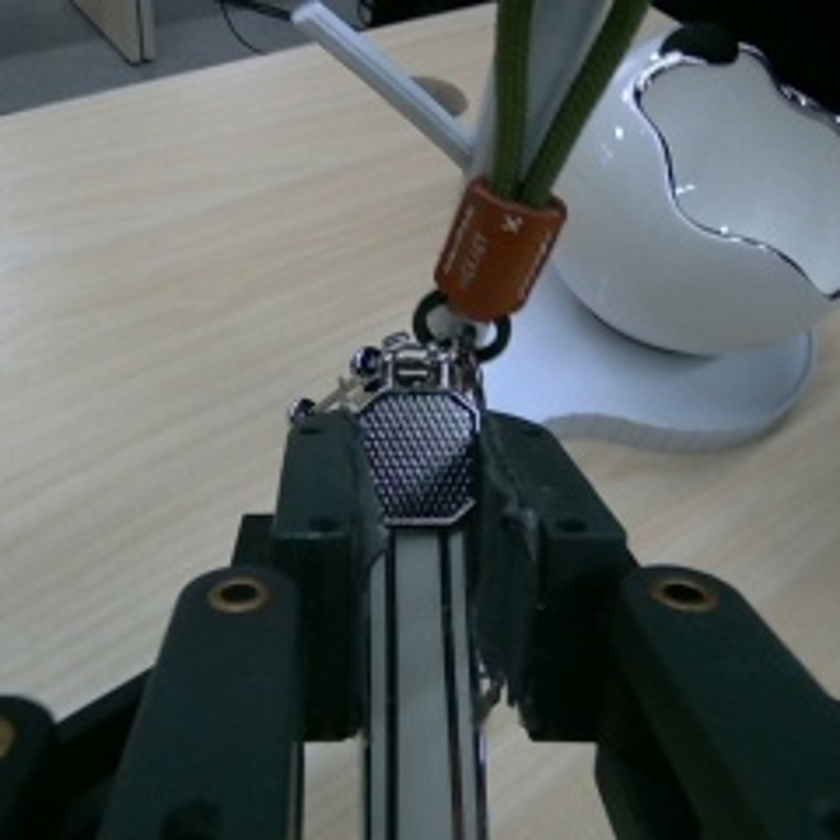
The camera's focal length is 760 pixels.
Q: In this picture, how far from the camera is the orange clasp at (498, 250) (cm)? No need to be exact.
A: Looks like 18 centimeters.
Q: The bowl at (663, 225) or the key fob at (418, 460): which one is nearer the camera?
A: I'd say the key fob.
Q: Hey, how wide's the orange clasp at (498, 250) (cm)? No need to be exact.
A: The orange clasp at (498, 250): about 2 centimeters.
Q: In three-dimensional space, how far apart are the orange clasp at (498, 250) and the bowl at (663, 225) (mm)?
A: 115 millimeters
